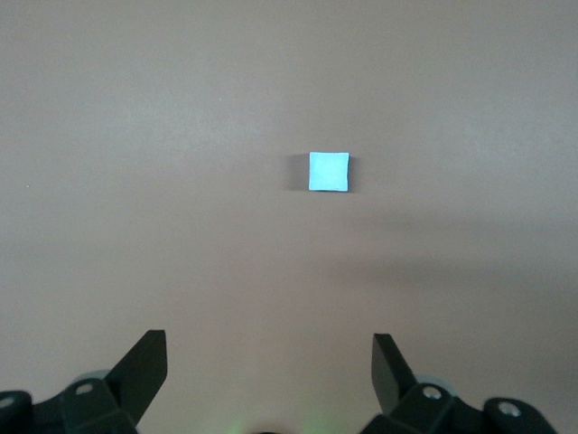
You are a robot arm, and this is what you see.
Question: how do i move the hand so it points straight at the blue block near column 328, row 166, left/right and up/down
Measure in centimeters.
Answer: right 6.7 and up 11.3

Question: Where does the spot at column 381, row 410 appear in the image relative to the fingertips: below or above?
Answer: below

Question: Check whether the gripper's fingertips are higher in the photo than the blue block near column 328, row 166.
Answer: no

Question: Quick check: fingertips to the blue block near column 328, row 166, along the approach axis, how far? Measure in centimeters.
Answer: 40.3

